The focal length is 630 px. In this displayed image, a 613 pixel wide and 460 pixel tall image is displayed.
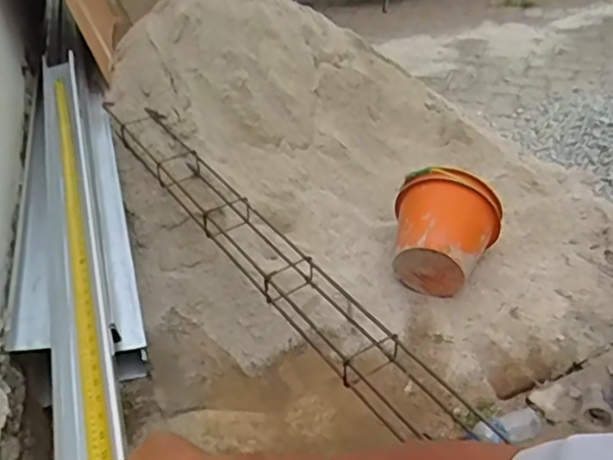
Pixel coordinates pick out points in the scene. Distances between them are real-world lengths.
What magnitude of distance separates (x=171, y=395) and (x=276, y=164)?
0.766 metres

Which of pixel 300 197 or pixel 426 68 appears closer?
pixel 300 197

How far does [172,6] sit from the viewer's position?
1883 mm

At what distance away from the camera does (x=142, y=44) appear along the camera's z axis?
1.875 metres

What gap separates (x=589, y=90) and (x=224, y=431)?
81.45 inches

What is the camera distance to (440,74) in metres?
2.704

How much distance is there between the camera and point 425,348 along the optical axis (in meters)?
1.433

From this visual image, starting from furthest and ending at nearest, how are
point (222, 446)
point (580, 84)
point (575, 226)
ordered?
point (580, 84) > point (575, 226) > point (222, 446)

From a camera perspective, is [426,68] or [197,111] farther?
[426,68]

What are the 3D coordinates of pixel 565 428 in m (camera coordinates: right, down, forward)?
(0.525, 0.404, 1.248)

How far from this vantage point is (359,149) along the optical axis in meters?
1.996

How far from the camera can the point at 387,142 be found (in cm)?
208.0

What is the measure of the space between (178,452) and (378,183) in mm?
1511

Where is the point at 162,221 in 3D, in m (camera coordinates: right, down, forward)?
(-0.366, -0.021, 1.607)

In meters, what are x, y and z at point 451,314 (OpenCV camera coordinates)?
(0.356, 0.209, 1.524)

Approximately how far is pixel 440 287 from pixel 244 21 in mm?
1011

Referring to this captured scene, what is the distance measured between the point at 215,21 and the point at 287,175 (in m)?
0.519

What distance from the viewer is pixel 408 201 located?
63.37 inches

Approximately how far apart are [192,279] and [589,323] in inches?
37.85

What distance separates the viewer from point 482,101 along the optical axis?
253.8 cm

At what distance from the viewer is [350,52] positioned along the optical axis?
2116 millimetres

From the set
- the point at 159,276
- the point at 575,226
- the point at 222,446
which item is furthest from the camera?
the point at 575,226

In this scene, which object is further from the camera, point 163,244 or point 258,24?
point 258,24
